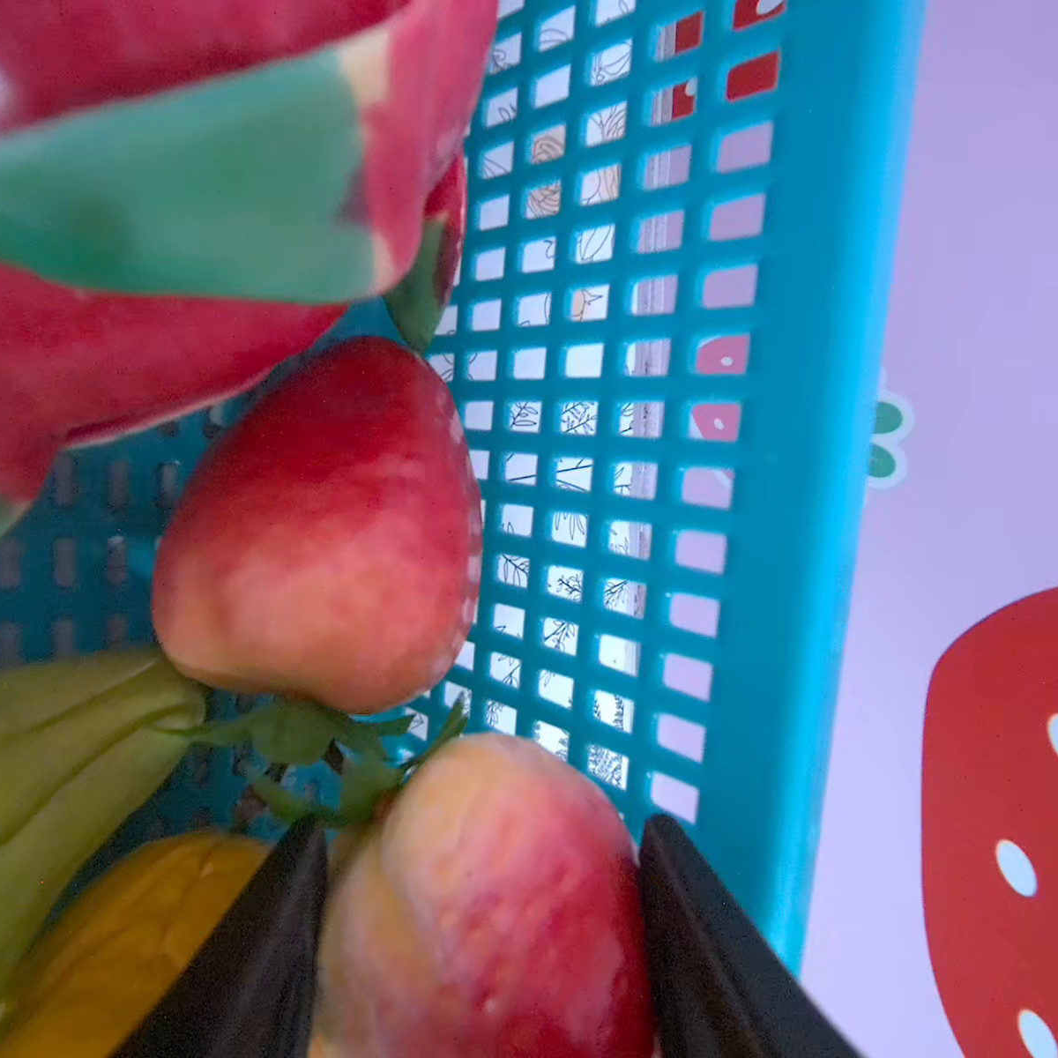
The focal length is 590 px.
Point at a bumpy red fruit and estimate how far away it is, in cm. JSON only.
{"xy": [322, 548], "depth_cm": 9.7}
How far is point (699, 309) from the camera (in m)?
0.102
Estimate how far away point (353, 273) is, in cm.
6.2
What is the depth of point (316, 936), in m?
0.083
